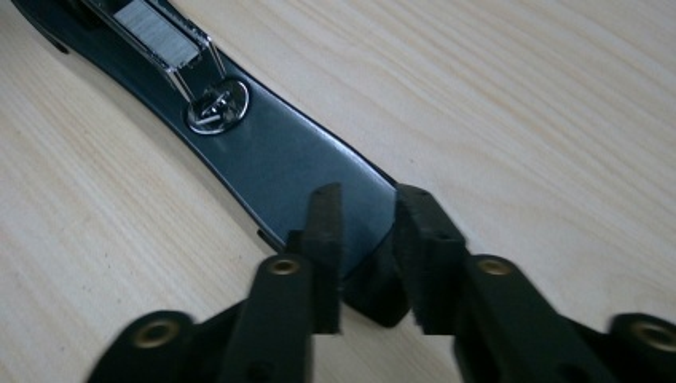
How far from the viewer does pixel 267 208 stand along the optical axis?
0.425 feet

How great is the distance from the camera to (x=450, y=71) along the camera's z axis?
166 millimetres

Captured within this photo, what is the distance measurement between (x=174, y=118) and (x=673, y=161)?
21.7 centimetres

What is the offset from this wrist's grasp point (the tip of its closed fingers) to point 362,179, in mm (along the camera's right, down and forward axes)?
(1, -11, 19)

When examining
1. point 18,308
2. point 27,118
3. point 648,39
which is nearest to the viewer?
point 18,308

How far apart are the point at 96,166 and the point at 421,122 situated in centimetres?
14.3

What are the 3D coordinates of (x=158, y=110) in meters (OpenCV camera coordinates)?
(-0.073, -0.033, 0.140)

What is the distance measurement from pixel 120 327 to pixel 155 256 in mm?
28

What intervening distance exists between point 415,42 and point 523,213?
0.10 meters

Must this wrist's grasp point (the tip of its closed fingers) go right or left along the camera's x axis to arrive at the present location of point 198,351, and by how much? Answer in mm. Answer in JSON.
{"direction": "left", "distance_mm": 32}

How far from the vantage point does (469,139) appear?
15.5 cm

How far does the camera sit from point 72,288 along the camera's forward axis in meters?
0.13

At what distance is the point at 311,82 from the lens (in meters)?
0.16

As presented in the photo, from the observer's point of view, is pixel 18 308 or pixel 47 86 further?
pixel 47 86

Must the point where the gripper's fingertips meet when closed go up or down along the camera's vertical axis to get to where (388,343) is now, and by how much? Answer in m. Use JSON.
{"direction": "down", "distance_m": 0.050}

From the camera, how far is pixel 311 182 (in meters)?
0.13

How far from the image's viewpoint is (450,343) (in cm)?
12.9

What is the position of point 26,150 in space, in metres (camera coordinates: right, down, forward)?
(-0.135, -0.017, 0.149)

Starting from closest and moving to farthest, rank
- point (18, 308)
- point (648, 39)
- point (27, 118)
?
point (18, 308) → point (27, 118) → point (648, 39)

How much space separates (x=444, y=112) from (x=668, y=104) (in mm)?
108

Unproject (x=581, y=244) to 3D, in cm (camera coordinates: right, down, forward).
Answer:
(10.0, 2.2, 14.2)

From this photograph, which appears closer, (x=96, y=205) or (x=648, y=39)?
(x=96, y=205)

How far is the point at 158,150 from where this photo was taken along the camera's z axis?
0.493 ft

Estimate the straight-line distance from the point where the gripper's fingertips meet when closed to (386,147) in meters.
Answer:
0.05

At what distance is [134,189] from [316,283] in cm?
10.9

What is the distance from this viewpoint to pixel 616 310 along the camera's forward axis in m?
0.13
